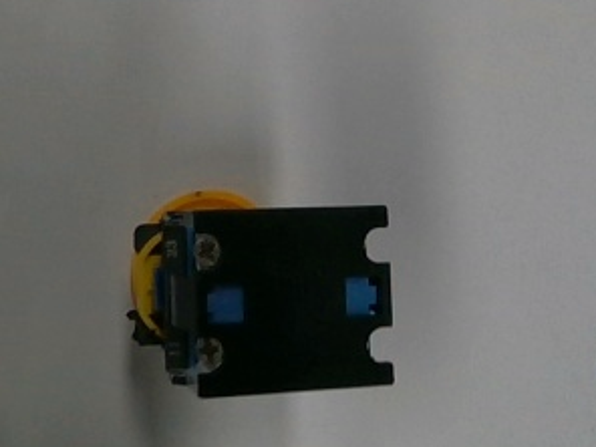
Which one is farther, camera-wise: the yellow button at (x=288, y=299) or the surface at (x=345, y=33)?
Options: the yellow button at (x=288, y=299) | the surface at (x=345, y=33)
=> the surface at (x=345, y=33)
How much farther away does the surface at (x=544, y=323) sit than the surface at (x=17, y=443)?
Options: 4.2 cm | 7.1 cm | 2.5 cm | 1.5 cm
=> 4.2 cm
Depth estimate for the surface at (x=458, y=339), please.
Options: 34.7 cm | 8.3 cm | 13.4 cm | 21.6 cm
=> 21.6 cm
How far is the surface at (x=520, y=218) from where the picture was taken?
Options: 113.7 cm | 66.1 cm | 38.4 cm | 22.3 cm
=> 22.3 cm
